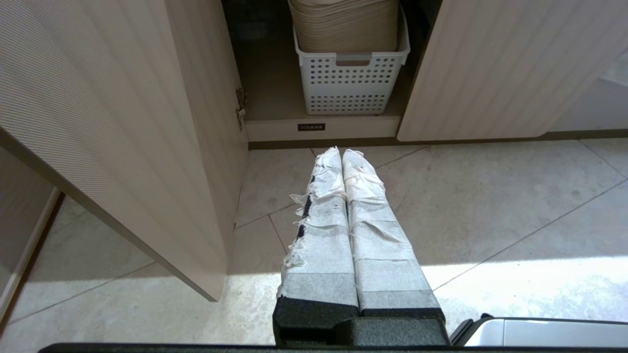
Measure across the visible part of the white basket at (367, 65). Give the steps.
Real span ≈ 24.7 cm
Opposite edges: (301, 77), (406, 59)
Span in the image = sqrt((406 - 301)^2 + (77 - 59)^2) = 107 px
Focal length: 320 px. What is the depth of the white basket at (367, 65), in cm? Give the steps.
Distance = focal length * real span / span in the image = 320 * 24.7 / 107 = 73.9 cm
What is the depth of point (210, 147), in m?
0.553
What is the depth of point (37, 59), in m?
0.206
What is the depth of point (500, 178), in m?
0.866
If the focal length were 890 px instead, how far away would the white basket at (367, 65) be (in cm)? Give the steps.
Distance = focal length * real span / span in the image = 890 * 24.7 / 107 = 205.4 cm
